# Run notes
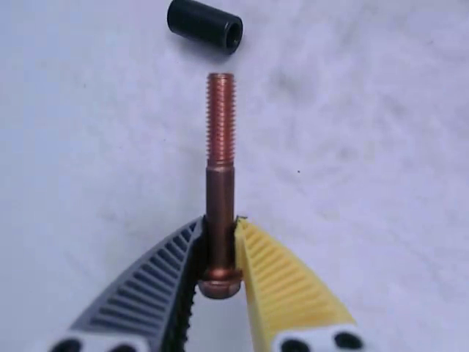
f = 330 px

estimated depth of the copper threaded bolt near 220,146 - 11.5cm
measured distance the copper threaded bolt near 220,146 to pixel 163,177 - 8.3cm
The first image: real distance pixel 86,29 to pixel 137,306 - 18.5cm
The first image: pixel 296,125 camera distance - 16.1cm
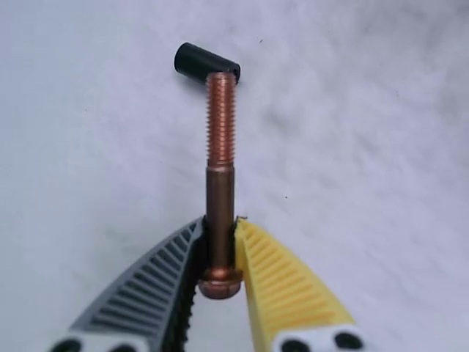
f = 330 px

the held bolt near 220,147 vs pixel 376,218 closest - the held bolt near 220,147
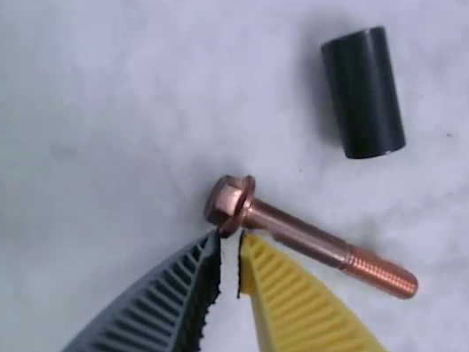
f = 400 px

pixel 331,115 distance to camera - 13.1cm
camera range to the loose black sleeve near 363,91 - 11.5cm
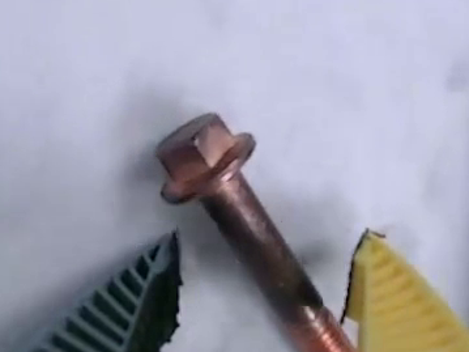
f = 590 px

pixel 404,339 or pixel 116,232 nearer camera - pixel 404,339
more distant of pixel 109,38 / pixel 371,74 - pixel 371,74
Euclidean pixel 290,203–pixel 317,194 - 0.7cm
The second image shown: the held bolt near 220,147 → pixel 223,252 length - 3.9cm
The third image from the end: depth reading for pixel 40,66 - 24.4cm
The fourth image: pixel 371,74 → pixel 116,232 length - 6.7cm
